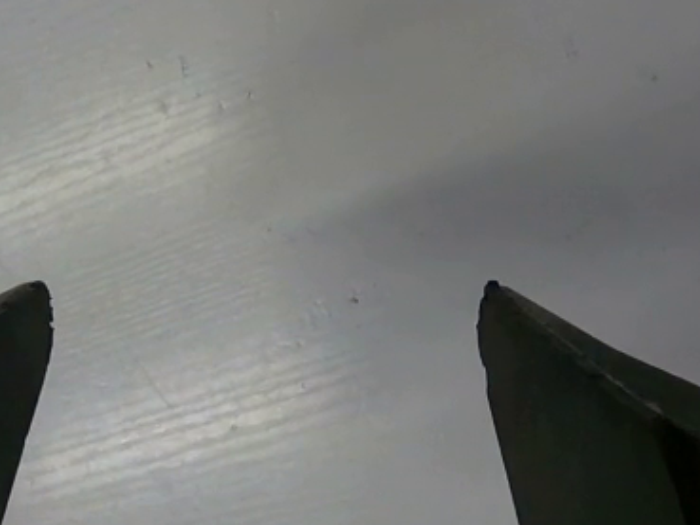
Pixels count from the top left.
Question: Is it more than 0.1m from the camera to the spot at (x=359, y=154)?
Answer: Yep

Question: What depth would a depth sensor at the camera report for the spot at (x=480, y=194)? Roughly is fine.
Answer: Approximately 0.22m.

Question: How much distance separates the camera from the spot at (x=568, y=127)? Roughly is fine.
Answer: 0.22m.

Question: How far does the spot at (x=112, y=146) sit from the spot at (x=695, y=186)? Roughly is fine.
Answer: Best guess: 0.17m.

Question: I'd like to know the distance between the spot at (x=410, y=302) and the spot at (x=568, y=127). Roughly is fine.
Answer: Around 0.07m, point to point.

